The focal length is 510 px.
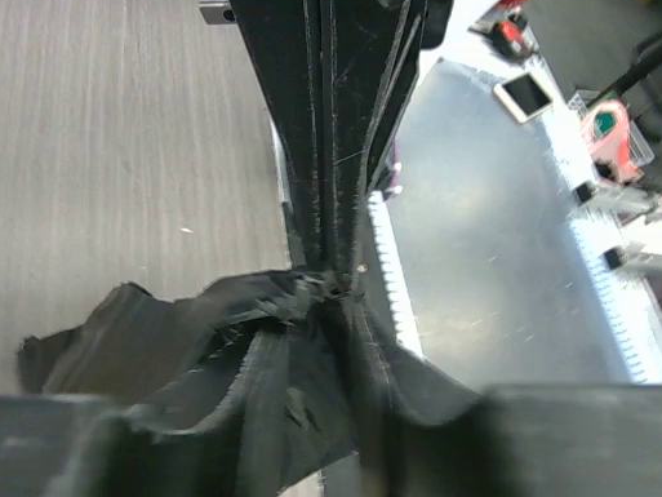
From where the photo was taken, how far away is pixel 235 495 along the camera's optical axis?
0.226 feet

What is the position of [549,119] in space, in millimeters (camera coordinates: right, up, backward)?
(374, 221, -867)

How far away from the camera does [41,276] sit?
1.225 ft

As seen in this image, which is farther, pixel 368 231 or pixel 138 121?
pixel 368 231

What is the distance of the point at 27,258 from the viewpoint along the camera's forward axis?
0.374 metres

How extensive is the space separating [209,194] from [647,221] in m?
0.744

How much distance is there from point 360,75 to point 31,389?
0.333 m

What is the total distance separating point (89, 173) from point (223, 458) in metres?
0.426

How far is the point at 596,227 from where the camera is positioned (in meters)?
0.771

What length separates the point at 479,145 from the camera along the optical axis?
2.384ft

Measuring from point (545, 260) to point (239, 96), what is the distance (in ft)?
1.451

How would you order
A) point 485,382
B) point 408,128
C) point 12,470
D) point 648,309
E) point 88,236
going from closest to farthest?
point 12,470 → point 88,236 → point 485,382 → point 408,128 → point 648,309

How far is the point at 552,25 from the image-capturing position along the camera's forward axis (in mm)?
3356

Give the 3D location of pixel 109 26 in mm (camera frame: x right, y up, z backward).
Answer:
(-227, 227, -515)

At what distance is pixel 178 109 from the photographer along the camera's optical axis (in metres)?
0.506

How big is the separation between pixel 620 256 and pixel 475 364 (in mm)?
342

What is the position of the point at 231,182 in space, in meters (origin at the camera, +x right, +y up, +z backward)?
(-0.097, 0.064, -0.494)

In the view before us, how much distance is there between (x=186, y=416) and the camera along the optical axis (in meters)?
0.069

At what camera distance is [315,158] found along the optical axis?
12.2 cm

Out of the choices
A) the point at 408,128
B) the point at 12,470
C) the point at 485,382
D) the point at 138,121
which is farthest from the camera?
the point at 408,128

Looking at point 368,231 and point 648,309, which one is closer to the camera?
point 368,231

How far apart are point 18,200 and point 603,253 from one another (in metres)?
0.736
